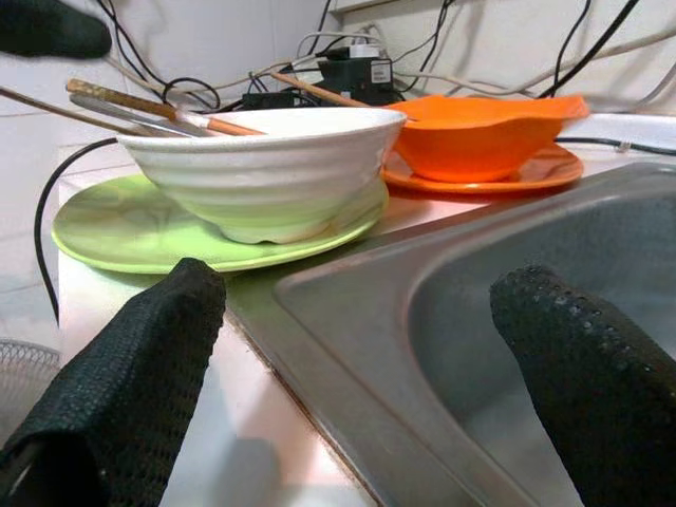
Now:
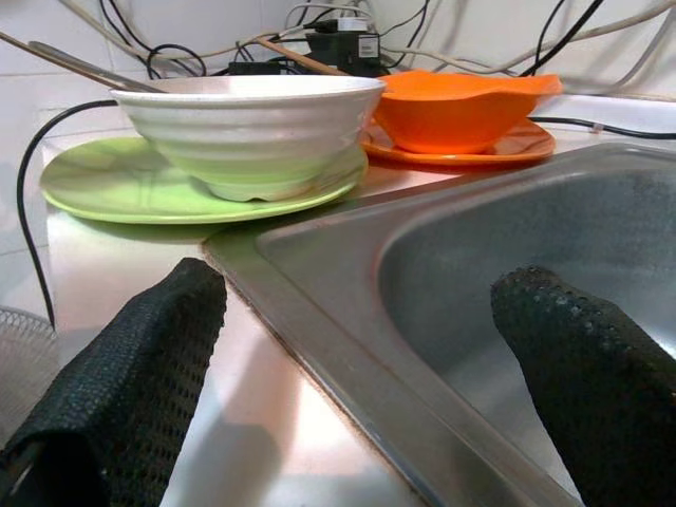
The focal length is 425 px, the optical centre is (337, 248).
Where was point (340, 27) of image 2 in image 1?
[352, 55]
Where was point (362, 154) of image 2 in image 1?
[383, 187]
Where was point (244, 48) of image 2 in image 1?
[257, 79]
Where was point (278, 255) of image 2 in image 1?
[298, 304]
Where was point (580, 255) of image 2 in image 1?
[616, 283]
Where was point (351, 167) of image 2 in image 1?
[371, 202]
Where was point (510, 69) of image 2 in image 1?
[528, 89]
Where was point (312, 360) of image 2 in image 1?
[341, 440]
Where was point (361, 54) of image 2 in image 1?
[374, 80]
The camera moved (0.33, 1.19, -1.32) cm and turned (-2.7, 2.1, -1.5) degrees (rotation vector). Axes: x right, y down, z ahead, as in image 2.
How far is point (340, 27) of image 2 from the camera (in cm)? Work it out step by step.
Match in image 1: (352, 55)
Lens distortion: small
Corrected for the turn = (352, 55) rotated by (2.7, -2.1, 1.5) degrees = (342, 31)
Disparity in y = 31 − 27 = 4 px, too small to triangulate
Estimated depth ≈ 72.0 cm
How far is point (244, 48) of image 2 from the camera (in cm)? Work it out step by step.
Match in image 1: (257, 79)
Lens distortion: small
Corrected for the turn = (257, 79) rotated by (2.7, -2.1, 1.5) degrees = (244, 52)
Disparity in y = 52 − 48 = 4 px, too small to triangulate
Estimated depth ≈ 78.9 cm
